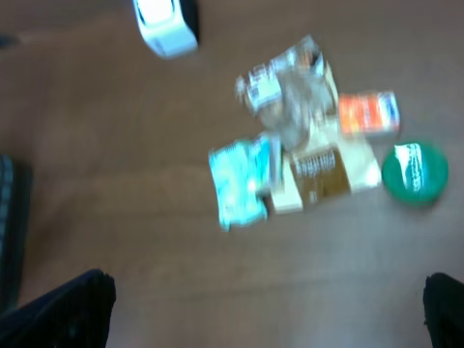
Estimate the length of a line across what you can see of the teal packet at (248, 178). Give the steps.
Actual size ≈ 11.9 cm
Edges: (242, 141), (256, 220)
Size in the image = √((256 − 242)² + (220 − 141)²) = 80 px
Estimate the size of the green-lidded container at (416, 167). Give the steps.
Actual size ≈ 6.6 cm
Edges: (415, 141), (415, 205)
Size in the image = 205 − 141 = 64 px
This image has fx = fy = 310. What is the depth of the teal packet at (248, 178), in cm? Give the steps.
Distance = focal length × actual size / size in the image = 310 × 11.9 / 80 = 46.1 cm
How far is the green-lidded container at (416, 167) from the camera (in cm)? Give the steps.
Distance = focal length × actual size / size in the image = 310 × 6.6 / 64 = 32.0 cm
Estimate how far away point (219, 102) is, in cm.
53.4
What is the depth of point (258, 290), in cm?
45.0
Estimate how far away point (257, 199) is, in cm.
44.5
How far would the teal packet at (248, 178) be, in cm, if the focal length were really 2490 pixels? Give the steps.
Distance = focal length × actual size / size in the image = 2490 × 11.9 / 80 = 370.4 cm
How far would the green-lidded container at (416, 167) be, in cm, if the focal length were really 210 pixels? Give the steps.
Distance = focal length × actual size / size in the image = 210 × 6.6 / 64 = 21.7 cm
